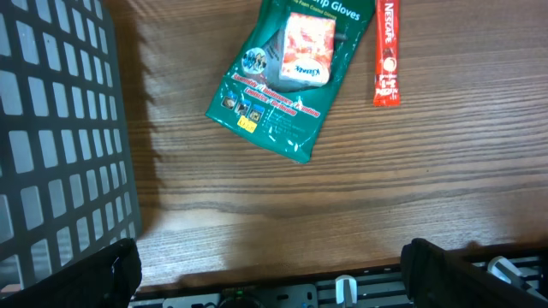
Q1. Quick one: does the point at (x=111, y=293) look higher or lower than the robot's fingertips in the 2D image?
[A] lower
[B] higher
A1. A

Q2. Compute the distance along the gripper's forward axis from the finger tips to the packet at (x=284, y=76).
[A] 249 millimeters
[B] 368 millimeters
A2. A

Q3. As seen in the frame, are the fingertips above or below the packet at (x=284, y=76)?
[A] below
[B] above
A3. A

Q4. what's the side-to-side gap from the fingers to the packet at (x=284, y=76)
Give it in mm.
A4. 12 millimeters to the right

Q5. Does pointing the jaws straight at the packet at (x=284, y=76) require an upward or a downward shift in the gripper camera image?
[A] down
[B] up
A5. B

